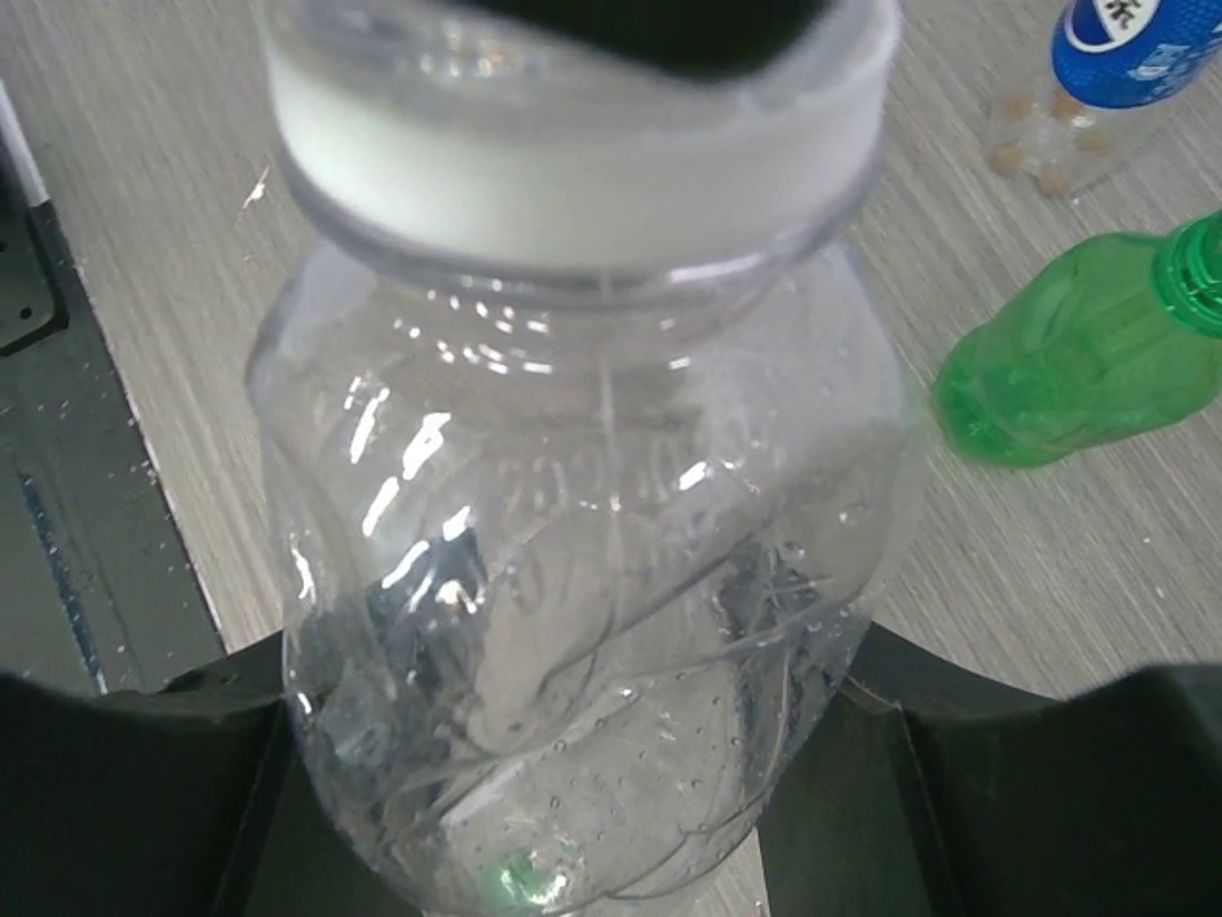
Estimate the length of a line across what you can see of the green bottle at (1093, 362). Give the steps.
Real size ≈ 6.0 cm
Edge pixels: (1060, 256), (1118, 438)
Size in the image = √((1118 − 1060)² + (438 − 256)²) = 191 px
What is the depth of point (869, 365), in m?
0.337
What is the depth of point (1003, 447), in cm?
27.9
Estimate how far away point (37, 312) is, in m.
0.365
